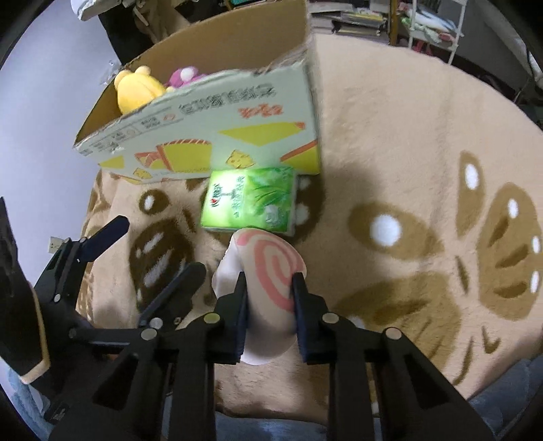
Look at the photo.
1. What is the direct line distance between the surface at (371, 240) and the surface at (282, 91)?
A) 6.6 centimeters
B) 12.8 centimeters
B) 12.8 centimeters
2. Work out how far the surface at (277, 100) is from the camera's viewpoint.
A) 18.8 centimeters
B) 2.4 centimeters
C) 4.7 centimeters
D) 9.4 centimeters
D) 9.4 centimeters
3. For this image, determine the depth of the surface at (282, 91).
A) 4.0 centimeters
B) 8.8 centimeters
B) 8.8 centimeters
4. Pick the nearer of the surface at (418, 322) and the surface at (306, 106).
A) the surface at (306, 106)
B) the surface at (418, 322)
A) the surface at (306, 106)
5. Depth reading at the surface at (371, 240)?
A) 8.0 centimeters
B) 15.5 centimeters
B) 15.5 centimeters
